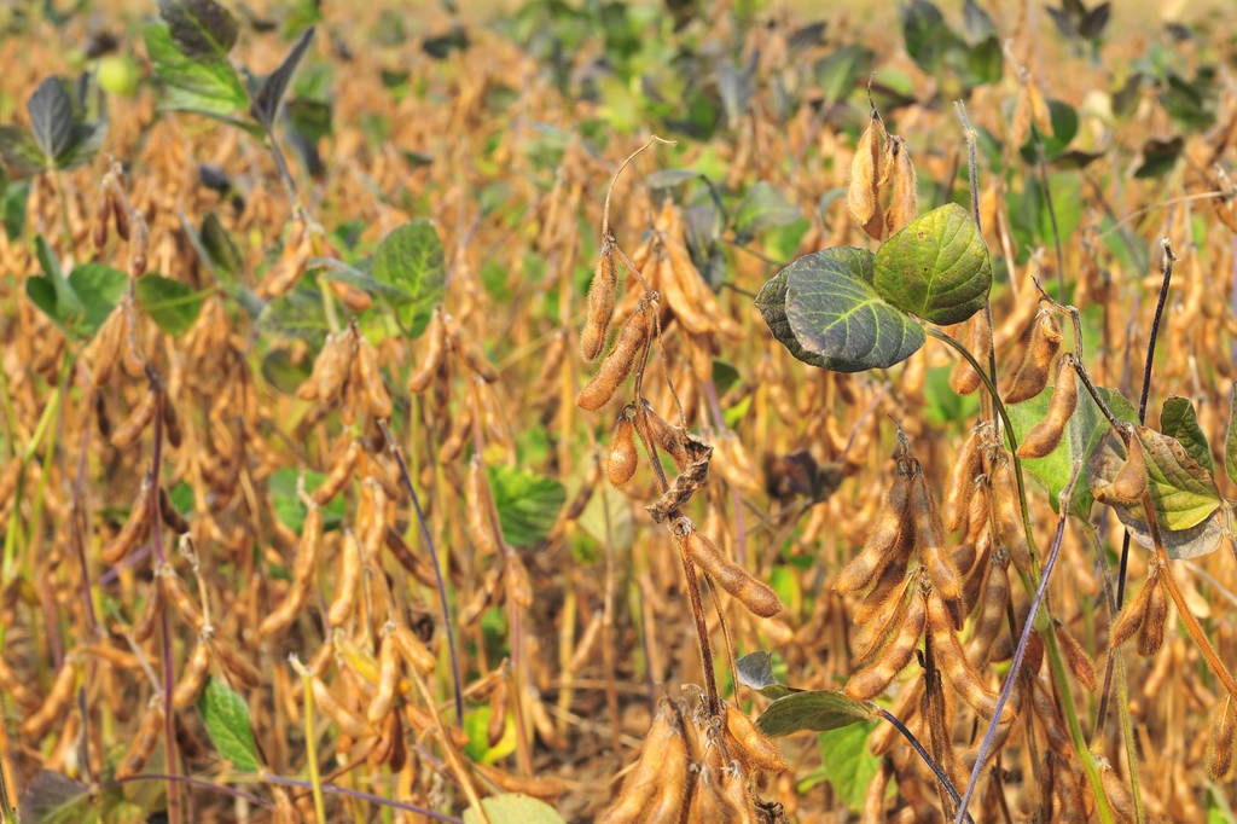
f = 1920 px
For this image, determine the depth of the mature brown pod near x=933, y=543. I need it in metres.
I'd estimate 0.663 metres.
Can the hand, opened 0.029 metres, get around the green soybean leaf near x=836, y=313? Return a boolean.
False
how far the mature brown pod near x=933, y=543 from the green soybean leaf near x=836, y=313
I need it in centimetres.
Roughly 8.8 centimetres.
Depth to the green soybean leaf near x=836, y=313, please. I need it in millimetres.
The depth is 643 millimetres.
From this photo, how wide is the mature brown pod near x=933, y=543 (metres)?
0.009 metres
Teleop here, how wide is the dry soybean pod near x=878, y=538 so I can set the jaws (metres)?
Roughly 0.010 metres.
